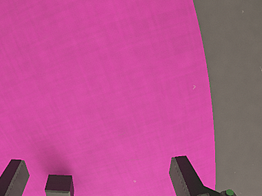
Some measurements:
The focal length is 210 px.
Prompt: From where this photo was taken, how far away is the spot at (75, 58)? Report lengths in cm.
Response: 13.9

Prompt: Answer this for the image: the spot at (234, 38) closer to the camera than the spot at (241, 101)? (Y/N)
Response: Y

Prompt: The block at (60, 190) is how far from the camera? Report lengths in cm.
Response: 16.0

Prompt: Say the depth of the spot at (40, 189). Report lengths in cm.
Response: 18.6

